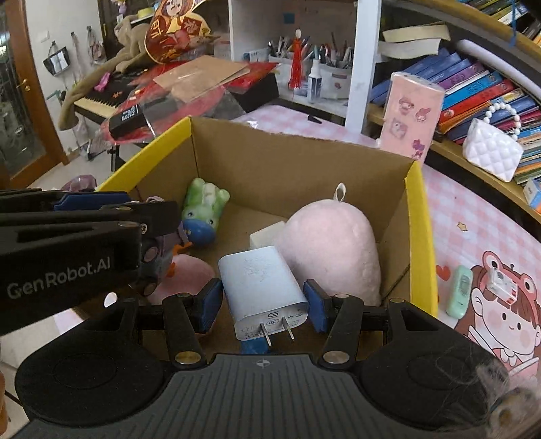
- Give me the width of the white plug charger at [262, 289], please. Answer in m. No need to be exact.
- Around 0.04 meters.
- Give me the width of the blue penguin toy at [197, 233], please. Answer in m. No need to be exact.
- Around 0.04 meters.
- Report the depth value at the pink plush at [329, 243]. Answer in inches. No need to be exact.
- Around 7 inches.
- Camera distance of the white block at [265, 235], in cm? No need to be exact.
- Around 24 centimeters.
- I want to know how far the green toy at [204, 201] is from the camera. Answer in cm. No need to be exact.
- Around 27 centimeters.
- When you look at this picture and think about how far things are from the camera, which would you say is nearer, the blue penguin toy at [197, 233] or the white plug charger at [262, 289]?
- The white plug charger.
